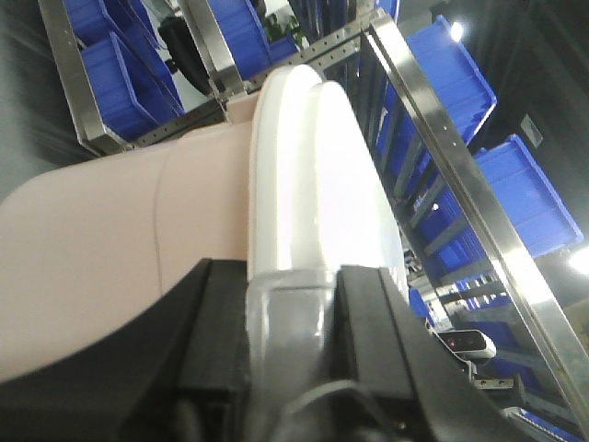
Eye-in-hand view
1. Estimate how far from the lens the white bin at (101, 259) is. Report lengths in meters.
0.160 m, roughly.
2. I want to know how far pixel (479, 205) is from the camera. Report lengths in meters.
The depth is 1.265 m.
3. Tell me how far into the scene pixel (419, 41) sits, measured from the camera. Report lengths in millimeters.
It's about 1527 mm away.
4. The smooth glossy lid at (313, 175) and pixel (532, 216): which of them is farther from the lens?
Pixel (532, 216) is more distant.
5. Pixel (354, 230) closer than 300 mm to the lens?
Yep.
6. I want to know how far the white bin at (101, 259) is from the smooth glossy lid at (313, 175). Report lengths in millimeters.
Close to 87 mm.
